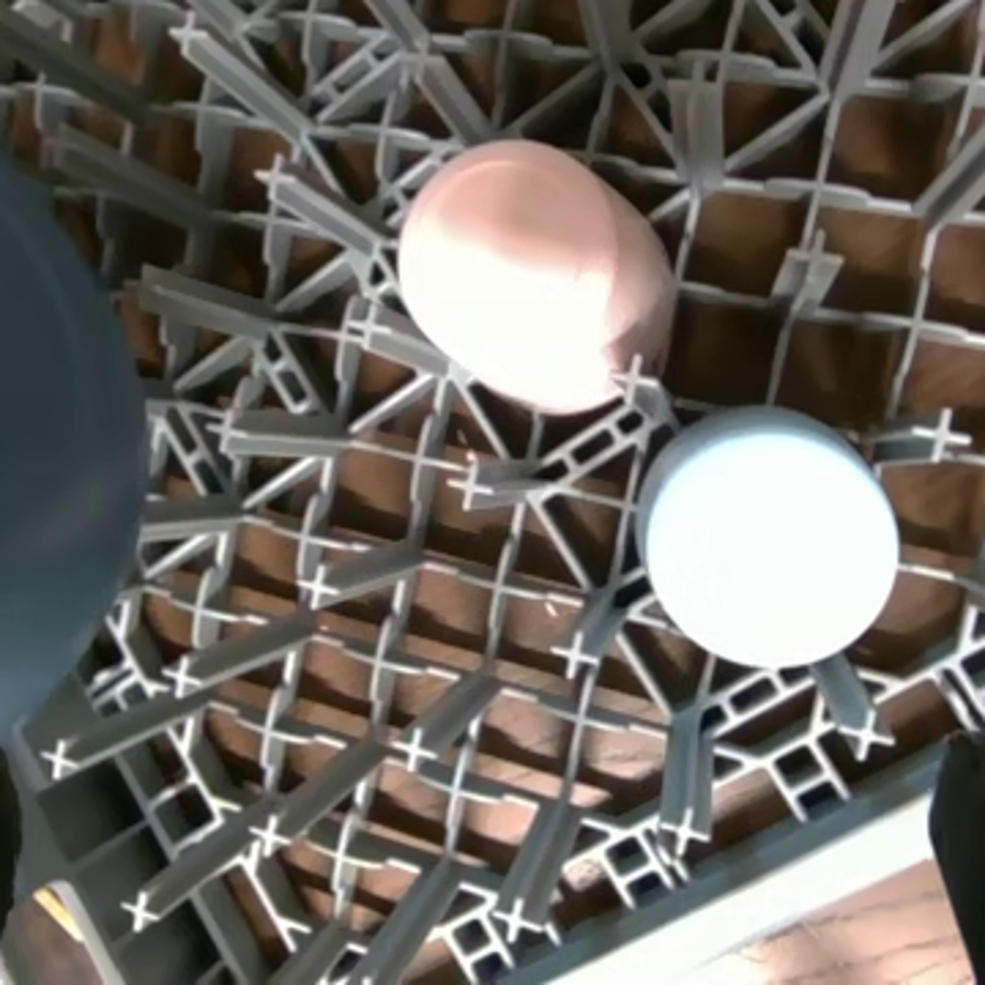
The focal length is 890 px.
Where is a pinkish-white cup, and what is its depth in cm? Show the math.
Pixel: (534, 274)
Endpoints: (457, 363), (621, 198)
Span in the image = √((621 - 457)² + (363 - 198)²) = 233 px
Actual span ≈ 5.8 cm
Depth = focal length · actual span / span in the image = 890 · 5.8 / 233 = 22.2 cm
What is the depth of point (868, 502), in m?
0.200
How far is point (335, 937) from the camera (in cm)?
33.3
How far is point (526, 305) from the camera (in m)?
0.219
